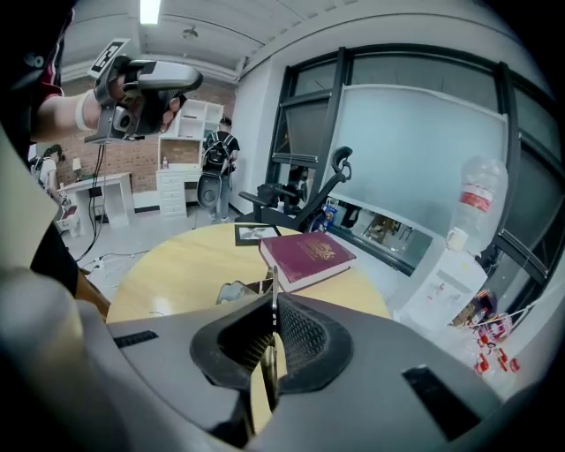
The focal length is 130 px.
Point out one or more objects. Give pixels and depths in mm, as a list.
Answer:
- round wooden table (168, 265): 241 mm
- dark red book (307, 254): 304 mm

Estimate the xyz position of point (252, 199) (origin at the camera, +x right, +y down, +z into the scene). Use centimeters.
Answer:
(-17.1, -17.4, 80.6)

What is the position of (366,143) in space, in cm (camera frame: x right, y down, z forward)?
(81.0, -77.8, 99.0)

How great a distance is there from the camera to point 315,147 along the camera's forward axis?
1463mm

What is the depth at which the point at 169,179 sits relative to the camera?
1452mm

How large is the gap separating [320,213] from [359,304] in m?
0.79

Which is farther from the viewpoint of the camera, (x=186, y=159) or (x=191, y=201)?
(x=191, y=201)

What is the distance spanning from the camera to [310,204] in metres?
0.80

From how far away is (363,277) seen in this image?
0.32 metres

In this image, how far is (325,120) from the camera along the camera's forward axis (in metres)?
1.24

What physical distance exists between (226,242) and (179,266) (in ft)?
0.47

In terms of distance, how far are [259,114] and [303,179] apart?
3.600 feet

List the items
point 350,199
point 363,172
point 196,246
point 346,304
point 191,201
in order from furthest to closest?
point 191,201 → point 350,199 → point 363,172 → point 196,246 → point 346,304

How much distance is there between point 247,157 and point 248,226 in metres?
1.76

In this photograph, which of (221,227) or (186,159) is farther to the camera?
(186,159)

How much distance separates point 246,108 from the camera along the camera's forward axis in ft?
5.49

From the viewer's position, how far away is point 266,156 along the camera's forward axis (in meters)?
1.83

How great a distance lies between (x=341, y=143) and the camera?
1.17 m
